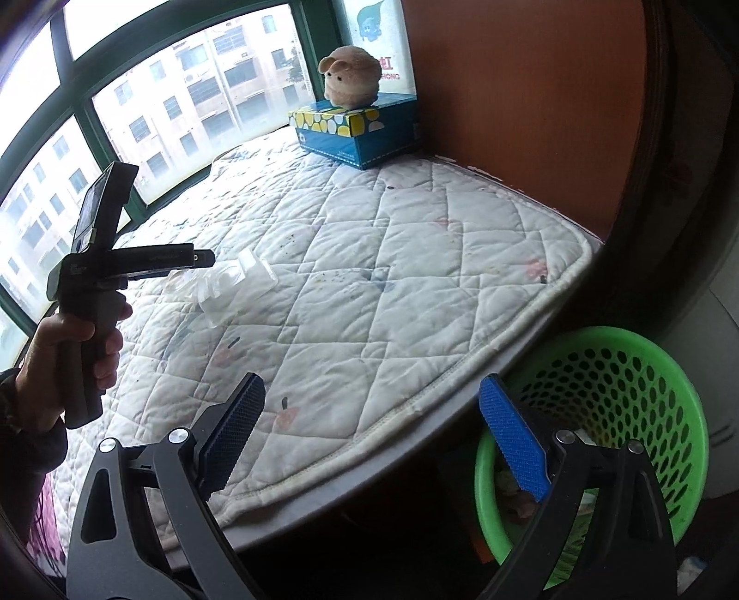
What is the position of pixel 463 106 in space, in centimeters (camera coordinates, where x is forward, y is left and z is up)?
(27.9, -11.3, 23.5)

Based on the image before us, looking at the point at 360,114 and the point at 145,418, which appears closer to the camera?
the point at 145,418

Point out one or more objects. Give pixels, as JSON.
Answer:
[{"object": "green basket", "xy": [614, 369]}]

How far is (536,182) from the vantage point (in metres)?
0.263

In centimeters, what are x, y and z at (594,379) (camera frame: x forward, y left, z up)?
(25.5, -26.8, -9.8)

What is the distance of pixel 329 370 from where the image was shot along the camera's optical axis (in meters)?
0.198

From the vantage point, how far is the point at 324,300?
0.791 ft

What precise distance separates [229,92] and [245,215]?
0.465 metres

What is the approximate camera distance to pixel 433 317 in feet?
0.682

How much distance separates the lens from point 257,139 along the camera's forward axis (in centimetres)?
60.6

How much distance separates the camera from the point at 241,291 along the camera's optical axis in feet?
0.898

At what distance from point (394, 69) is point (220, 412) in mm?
1016

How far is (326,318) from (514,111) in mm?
287

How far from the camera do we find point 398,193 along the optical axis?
327 mm

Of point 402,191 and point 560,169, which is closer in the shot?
point 560,169

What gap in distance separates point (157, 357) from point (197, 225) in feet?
0.863

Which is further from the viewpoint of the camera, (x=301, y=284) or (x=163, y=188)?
(x=163, y=188)

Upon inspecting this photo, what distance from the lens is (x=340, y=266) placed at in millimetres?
265
